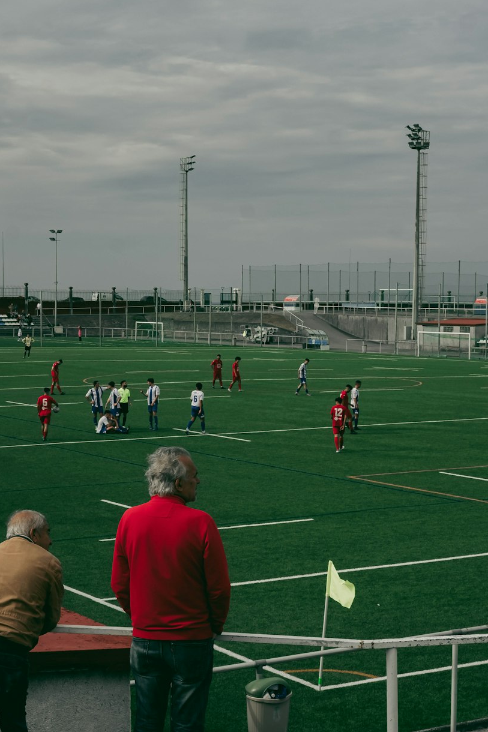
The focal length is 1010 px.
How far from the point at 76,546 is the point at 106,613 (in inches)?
148

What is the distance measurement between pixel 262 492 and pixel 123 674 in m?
16.2

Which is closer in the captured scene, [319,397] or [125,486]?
[125,486]

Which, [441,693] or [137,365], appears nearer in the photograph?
[441,693]

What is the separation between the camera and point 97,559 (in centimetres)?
1570

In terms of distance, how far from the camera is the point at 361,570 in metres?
15.1

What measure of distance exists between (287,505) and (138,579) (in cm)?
1514

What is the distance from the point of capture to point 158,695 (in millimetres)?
5418

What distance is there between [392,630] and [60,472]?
13.7m

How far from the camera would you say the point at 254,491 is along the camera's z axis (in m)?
22.1

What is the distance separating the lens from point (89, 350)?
79.0 m

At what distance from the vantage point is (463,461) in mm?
27082

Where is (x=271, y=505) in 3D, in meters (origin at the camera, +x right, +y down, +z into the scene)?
(0.56, 2.84, 20.46)

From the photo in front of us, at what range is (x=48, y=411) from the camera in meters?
29.2

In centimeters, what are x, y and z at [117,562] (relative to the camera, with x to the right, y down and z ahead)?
(-71, 110, 559)

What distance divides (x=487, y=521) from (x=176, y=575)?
1480 centimetres

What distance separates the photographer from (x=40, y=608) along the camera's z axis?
5391mm

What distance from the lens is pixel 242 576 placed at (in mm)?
14893

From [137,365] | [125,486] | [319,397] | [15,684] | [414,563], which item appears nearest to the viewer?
[15,684]

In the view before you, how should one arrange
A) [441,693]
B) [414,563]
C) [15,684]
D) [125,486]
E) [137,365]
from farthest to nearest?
1. [137,365]
2. [125,486]
3. [414,563]
4. [441,693]
5. [15,684]

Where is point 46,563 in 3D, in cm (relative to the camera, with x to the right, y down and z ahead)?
(-108, 108, 549)

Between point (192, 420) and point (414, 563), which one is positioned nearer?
point (414, 563)

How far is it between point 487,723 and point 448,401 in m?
34.7
